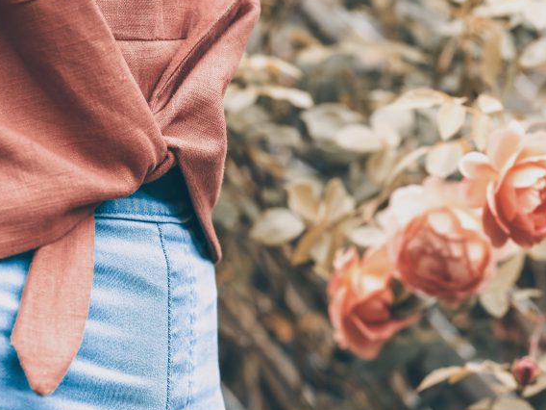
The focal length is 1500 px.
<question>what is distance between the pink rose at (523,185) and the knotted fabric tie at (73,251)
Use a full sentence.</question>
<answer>From the pink rose at (523,185) to the knotted fabric tie at (73,251) it is 0.371 meters.</answer>
